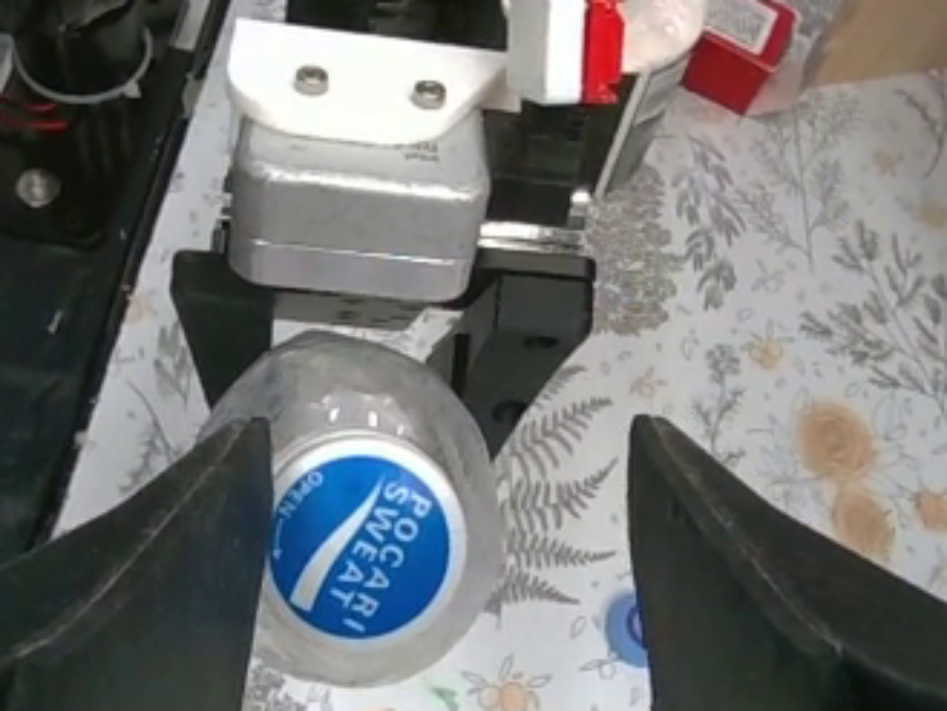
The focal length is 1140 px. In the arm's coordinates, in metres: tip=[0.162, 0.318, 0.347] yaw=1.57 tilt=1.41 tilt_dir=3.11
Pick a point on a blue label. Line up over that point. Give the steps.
Blue label: at (358, 531)
Spot straight below the gripper: (439, 467)
Offset right in the picture: about -0.011 m
Offset up in the picture: about -0.009 m
Picture right, in the arm's axes = (cos(yaw), sin(yaw)) = (cos(1.57), sin(1.57)) = (0.001, 1.000)
Picture up, in the arm's axes = (-sin(yaw), cos(yaw)) = (-1.000, 0.001)
Move = offset right * picture right + offset up * picture up = -0.011 * (0.001, 1.000) + (-0.009) * (-1.000, 0.001) = (0.009, -0.011) m
Target = tip + move = (0.162, 0.318) + (0.009, -0.011) = (0.171, 0.307) m
Length of the move = sqrt(0.009^2 + (-0.011)^2) = 0.014 m
Lined up before moving (within 0.02 m)? 0.014 < 0.02, so yes
